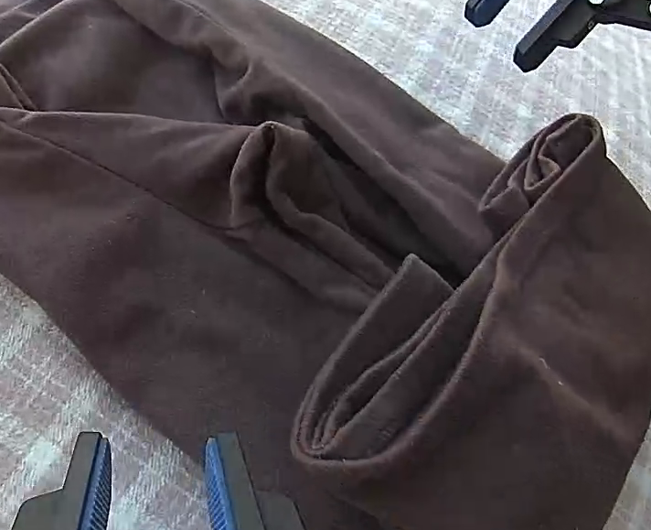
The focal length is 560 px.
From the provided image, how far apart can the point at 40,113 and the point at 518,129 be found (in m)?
0.293

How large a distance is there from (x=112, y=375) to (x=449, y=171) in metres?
0.186

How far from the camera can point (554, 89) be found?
39.9cm

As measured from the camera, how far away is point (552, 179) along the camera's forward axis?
0.773 feet

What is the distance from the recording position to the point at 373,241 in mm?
249

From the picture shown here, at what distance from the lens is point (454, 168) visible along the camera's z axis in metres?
0.278

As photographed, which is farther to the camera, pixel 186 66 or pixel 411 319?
pixel 186 66

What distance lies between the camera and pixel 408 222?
0.254 metres

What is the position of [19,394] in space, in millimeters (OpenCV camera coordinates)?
(-118, 51, 192)

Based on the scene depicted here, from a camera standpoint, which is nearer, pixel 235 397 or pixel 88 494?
pixel 88 494

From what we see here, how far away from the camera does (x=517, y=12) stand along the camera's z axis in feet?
1.427

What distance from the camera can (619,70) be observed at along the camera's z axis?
458 mm

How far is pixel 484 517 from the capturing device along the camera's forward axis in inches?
7.25

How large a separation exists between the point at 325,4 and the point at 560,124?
0.185 meters

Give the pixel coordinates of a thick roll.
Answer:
(462, 359)

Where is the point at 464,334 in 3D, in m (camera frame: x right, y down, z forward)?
(0.051, 0.024, 0.198)

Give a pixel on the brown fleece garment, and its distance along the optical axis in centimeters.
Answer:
(169, 194), 22.1 centimeters

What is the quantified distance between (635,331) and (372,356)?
12.5 centimetres

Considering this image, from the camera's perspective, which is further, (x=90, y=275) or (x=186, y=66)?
(x=186, y=66)
